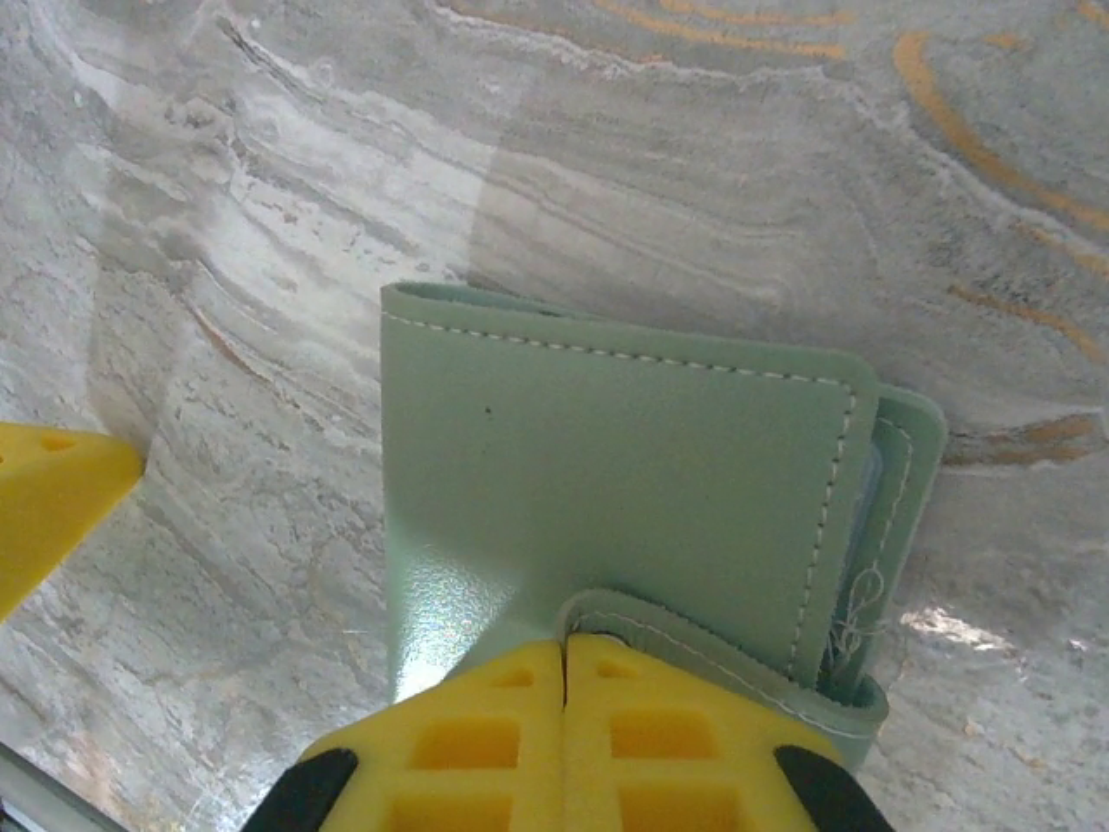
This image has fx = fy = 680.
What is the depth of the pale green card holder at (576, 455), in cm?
10.1
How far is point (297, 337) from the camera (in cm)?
13.1
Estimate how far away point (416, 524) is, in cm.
11.0
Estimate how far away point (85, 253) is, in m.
0.152
